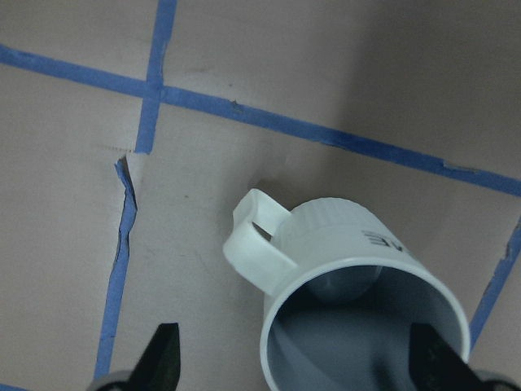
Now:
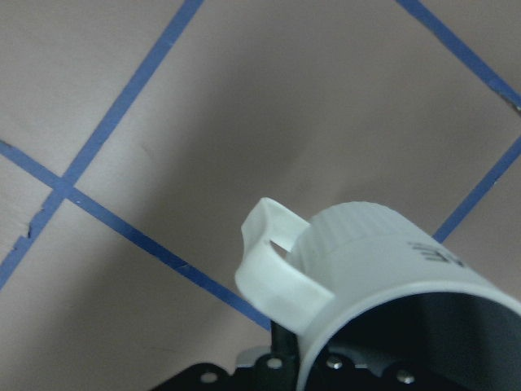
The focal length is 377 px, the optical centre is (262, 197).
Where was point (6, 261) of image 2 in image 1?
[486, 291]
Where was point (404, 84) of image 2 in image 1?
out of view
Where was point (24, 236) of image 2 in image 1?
[503, 259]
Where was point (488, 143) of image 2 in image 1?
out of view
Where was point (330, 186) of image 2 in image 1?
out of view
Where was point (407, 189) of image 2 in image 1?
out of view
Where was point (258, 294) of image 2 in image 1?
moved
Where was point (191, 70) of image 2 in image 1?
out of view
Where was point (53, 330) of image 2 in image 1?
out of view
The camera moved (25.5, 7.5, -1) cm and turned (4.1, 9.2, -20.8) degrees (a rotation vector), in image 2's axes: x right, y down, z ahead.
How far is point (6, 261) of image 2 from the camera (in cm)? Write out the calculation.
Match in image 1: (486, 291)
Lens distortion: small
With the camera's turn undone = (486, 291) rotated by (-4.1, -9.2, 20.8) degrees = (367, 372)
Disparity in x = 367 - 6 = 361 px
Pixels from centre = 367 - 262 = 105 px
Depth = (focal length * move right - pixels from centre * move ahead) / disparity = (377 * 25.5 - 105 * (-1)) / 361 = (9613.5 - (-105)) / 361 = 9718.5 / 361 = 26.9 cm
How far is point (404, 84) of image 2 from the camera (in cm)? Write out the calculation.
Match in image 1: out of view, so can't triangulate
Estimated depth ~ 25.8 cm
